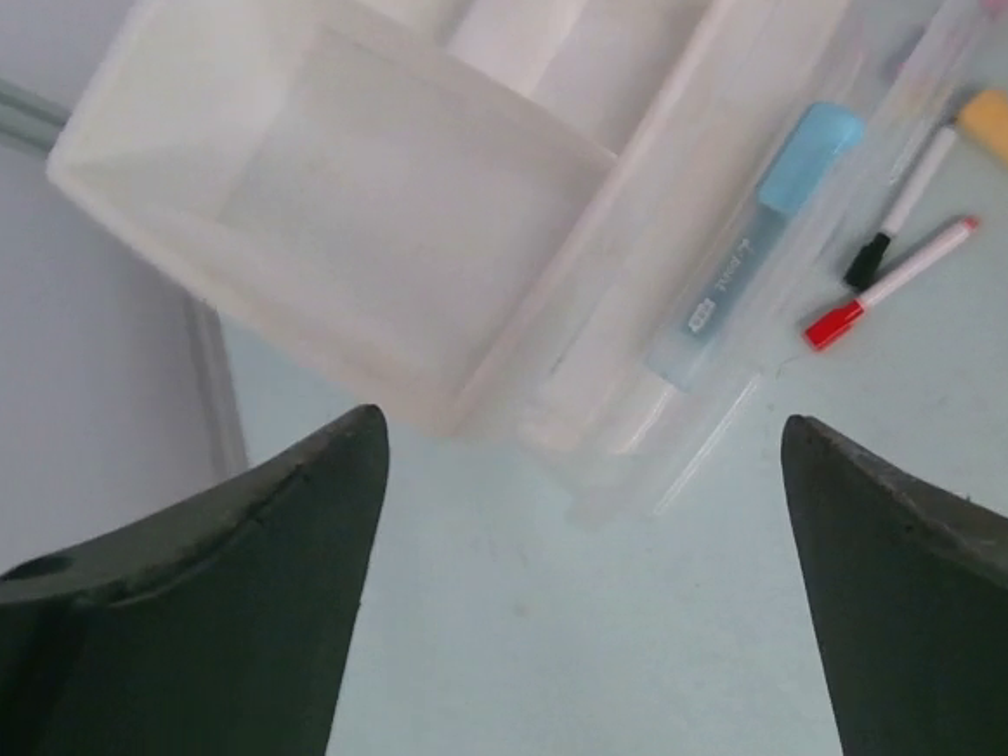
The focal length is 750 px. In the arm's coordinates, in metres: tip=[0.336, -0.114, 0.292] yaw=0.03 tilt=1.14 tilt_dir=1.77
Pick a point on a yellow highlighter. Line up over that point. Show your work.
Yellow highlighter: at (996, 122)
Spot straight below the gripper: (768, 486)
Error right in the picture ~ 0.129 m
Error up in the picture ~ 0.181 m
Picture right, in the arm's axes = (cos(yaw), sin(yaw)) = (cos(0.03), sin(0.03)) = (1.000, 0.030)
Picture up, in the arm's axes = (-sin(yaw), cos(yaw)) = (-0.030, 1.000)
Move = error right * picture right + error up * picture up = 0.129 * (1.000, 0.030) + 0.181 * (-0.030, 1.000) = (0.124, 0.185) m
New position = tip + move = (0.336, -0.114) + (0.124, 0.185) = (0.460, 0.071) m
Length of the move = sqrt(0.124**2 + 0.185**2) = 0.223 m
Lined up before the move (within 0.02 m)? 0.223 >= 0.02, so no
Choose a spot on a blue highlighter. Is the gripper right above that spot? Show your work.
Blue highlighter: at (826, 132)
Spot straight below the gripper: (768, 486)
Error right in the picture ~ 0.049 m
Error up in the picture ~ 0.118 m
Picture right, in the arm's axes = (cos(yaw), sin(yaw)) = (cos(0.03), sin(0.03)) = (1.000, 0.030)
Picture up, in the arm's axes = (-sin(yaw), cos(yaw)) = (-0.030, 1.000)
Move = error right * picture right + error up * picture up = 0.049 * (1.000, 0.030) + 0.118 * (-0.030, 1.000) = (0.045, 0.119) m
New position = tip + move = (0.336, -0.114) + (0.045, 0.119) = (0.381, 0.005) m
Length of the move = sqrt(0.045**2 + 0.119**2) = 0.127 m
Lined up (within 0.02 m)? 0.127 >= 0.02, so no
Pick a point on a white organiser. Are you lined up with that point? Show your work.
White organiser: at (408, 113)
Spot straight below the gripper: (768, 486)
Error right in the picture ~ -0.094 m
Error up in the picture ~ 0.127 m
Picture right, in the arm's axes = (cos(yaw), sin(yaw)) = (cos(0.03), sin(0.03)) = (1.000, 0.030)
Picture up, in the arm's axes = (-sin(yaw), cos(yaw)) = (-0.030, 1.000)
Move = error right * picture right + error up * picture up = -0.094 * (1.000, 0.030) + 0.127 * (-0.030, 1.000) = (-0.098, 0.124) m
New position = tip + move = (0.336, -0.114) + (-0.098, 0.124) = (0.238, 0.010) m
Length of the move = sqrt((-0.098)**2 + 0.124**2) = 0.158 m
Lined up (within 0.02 m)? 0.158 >= 0.02, so no
